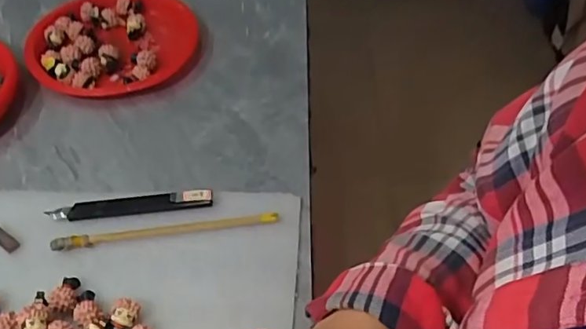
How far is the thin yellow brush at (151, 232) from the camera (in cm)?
42.9
